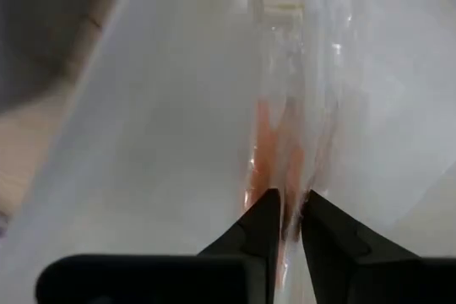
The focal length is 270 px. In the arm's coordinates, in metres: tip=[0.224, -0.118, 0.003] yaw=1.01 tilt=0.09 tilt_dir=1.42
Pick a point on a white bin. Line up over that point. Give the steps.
White bin: at (154, 127)
Where the gripper would land: (288, 192)
Gap right in the image ≈ -0.054 m
Gap up in the image ≈ 0.026 m
Image right, in the arm's axes = (cos(yaw), sin(yaw)) = (cos(1.01), sin(1.01)) = (0.532, 0.847)
Image up, in the arm's axes = (-sin(yaw), cos(yaw)) = (-0.847, 0.532)
Move = gap right × image right + gap up × image up = -0.054 × (0.532, 0.847) + 0.026 × (-0.847, 0.532) = (-0.051, -0.032) m
Target = tip + move = (0.224, -0.118) + (-0.051, -0.032) = (0.173, -0.150) m
Distance to move = √((-0.051)² + (-0.032)²) = 0.060 m
Lined up before moving (within 0.02 m)? 0.060 ≥ 0.02, so no
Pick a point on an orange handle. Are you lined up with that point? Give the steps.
Orange handle: at (266, 144)
Where the gripper would land: (288, 192)
Gap right in the image ≈ -0.009 m
Gap up in the image ≈ 0.019 m
Image right, in the arm's axes = (cos(yaw), sin(yaw)) = (cos(1.01), sin(1.01)) = (0.532, 0.847)
Image up, in the arm's axes = (-sin(yaw), cos(yaw)) = (-0.847, 0.532)
Move = gap right × image right + gap up × image up = -0.009 × (0.532, 0.847) + 0.019 × (-0.847, 0.532) = (-0.021, 0.002) m
Target = tip + move = (0.224, -0.118) + (-0.021, 0.002) = (0.203, -0.116) m
Distance to move = √((-0.021)² + 0.002²) = 0.021 m
Lined up (within 0.02 m)? 0.021 ≥ 0.02, so no
